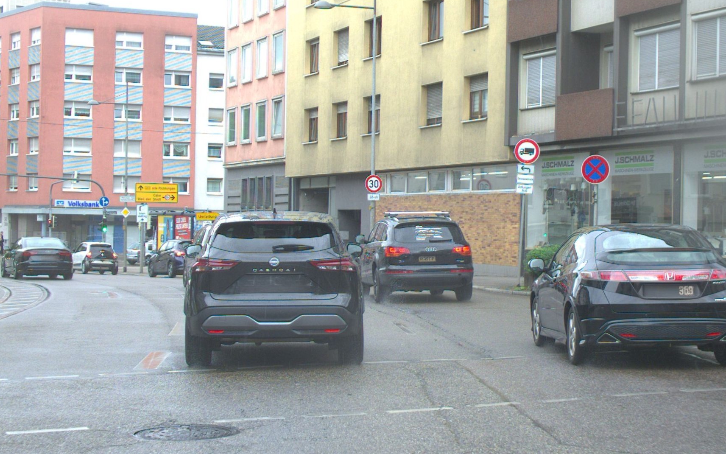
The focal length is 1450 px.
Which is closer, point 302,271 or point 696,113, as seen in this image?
point 302,271

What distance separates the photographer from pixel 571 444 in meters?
9.77

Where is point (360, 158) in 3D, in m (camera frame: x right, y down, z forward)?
(-0.10, -2.53, 54.14)

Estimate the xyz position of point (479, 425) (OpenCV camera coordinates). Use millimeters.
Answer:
(858, 1449, 10696)

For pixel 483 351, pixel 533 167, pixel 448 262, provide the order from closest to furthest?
pixel 483 351 < pixel 448 262 < pixel 533 167

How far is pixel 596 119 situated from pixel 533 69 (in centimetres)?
464

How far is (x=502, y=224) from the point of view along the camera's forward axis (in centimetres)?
4406

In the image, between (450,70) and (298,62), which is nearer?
(450,70)

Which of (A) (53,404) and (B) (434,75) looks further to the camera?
(B) (434,75)

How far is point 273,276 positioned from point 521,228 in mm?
29472

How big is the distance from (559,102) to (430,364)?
85.4 ft

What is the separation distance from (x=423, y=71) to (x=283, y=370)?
34.9 m

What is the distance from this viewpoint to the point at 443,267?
27.7 metres

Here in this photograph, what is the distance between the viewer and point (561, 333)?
54.8ft

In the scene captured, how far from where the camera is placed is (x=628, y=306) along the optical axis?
13.8 m

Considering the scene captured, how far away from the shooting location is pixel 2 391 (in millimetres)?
12929

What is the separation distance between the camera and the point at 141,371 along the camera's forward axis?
14421mm

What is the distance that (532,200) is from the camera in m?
42.2

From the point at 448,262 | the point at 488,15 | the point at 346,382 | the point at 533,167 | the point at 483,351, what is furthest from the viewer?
the point at 488,15

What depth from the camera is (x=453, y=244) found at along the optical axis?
92.0ft

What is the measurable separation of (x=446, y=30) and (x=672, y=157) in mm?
14291

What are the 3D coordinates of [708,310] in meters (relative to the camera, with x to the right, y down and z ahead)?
(3.29, 0.79, 13.84)

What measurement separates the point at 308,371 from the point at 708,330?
3873 mm
